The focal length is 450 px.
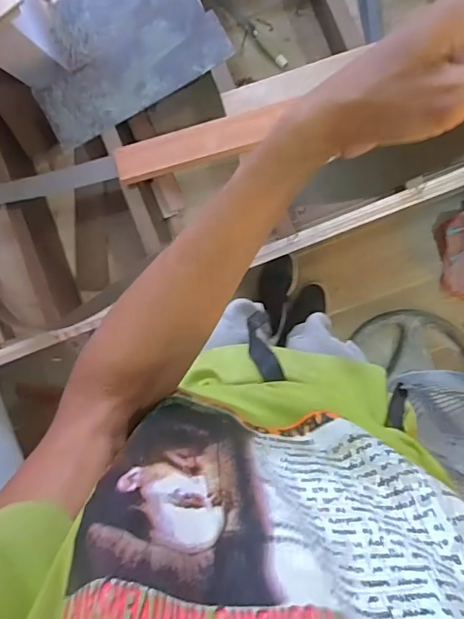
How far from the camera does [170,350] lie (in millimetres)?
305

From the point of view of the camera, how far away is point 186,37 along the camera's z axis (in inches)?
37.72

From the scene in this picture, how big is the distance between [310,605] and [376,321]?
1.245 metres

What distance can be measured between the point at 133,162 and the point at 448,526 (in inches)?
36.33

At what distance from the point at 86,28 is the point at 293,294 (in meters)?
0.912

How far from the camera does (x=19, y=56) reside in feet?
3.367

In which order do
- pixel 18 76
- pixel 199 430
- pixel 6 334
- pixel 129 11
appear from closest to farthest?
pixel 199 430, pixel 129 11, pixel 18 76, pixel 6 334

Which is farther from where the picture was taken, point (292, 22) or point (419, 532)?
point (292, 22)

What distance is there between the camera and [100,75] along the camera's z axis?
99.8 centimetres

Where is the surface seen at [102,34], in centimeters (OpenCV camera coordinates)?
(-31.4, -66.4, 99.2)

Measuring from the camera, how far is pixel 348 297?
144.2 centimetres

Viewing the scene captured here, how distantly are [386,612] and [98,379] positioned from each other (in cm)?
19.2

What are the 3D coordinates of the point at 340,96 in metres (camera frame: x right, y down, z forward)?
(0.057, -0.112, 0.220)

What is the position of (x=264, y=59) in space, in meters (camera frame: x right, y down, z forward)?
(0.084, -0.647, 1.074)

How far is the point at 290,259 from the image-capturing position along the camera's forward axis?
51.57 inches

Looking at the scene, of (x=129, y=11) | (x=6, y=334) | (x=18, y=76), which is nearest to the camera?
(x=129, y=11)

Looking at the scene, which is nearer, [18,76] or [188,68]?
[188,68]

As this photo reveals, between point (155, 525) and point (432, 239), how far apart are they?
127.9 centimetres

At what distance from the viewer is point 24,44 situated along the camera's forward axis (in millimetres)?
997

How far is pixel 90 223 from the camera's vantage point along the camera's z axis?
4.007 feet

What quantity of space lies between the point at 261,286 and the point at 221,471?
1.080m

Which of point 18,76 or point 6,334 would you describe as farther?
point 6,334

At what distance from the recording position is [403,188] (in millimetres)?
965
